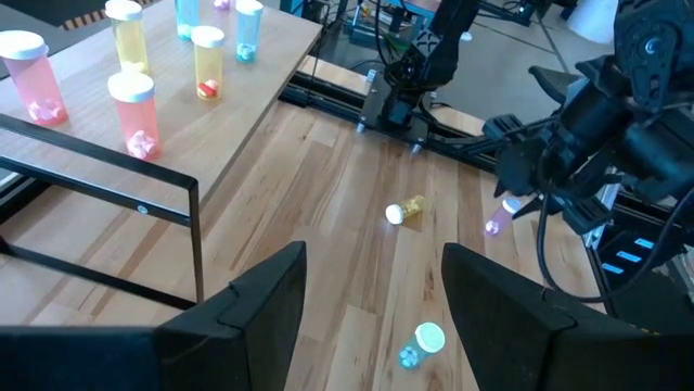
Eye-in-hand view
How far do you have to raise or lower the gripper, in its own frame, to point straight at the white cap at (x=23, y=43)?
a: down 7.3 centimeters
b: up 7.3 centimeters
b
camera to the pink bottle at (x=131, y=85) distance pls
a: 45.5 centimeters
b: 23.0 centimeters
b
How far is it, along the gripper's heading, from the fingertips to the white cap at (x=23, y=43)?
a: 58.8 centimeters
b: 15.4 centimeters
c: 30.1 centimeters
b
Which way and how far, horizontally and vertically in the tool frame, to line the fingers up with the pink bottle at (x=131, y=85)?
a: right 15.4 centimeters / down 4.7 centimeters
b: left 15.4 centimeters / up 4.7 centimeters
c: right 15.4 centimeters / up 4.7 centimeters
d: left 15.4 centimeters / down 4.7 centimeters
b
